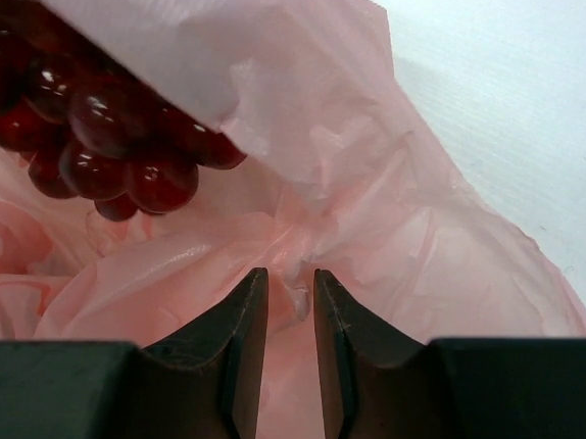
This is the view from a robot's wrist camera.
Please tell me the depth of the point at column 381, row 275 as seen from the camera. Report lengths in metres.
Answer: Maybe 0.193m.
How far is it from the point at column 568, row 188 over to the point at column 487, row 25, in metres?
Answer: Just about 0.102m.
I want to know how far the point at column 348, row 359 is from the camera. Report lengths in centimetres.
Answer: 7.1cm or so.
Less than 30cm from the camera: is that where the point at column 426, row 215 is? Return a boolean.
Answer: True
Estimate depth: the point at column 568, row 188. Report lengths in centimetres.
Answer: I'd estimate 19.1cm.
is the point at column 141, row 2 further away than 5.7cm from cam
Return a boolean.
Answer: True
